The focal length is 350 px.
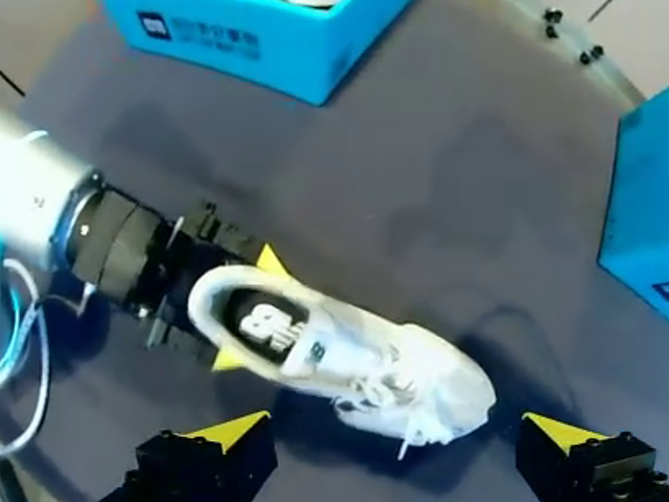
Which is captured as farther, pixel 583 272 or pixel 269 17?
pixel 583 272

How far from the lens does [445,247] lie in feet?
1.181

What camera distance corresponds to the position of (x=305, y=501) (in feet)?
0.986

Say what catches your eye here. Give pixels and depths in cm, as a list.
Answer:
- shoe (360, 358): 24.1 cm

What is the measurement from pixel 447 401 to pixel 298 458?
17.1 cm

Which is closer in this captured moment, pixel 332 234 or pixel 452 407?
pixel 452 407

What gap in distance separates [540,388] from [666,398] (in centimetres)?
30.1

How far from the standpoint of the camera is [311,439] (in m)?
0.316

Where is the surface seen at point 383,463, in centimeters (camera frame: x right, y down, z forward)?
(4.5, 22.3, 31.2)

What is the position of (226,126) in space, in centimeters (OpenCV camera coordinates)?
(-13.3, -14.9, 38.1)

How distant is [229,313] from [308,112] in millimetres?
243

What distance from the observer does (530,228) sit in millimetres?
369

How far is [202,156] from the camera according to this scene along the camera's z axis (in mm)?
373

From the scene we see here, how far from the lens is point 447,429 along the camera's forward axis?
0.246 metres

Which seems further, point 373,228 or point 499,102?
point 499,102

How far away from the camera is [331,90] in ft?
1.270

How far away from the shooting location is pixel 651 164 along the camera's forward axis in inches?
11.93

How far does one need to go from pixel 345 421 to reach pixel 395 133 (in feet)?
1.051
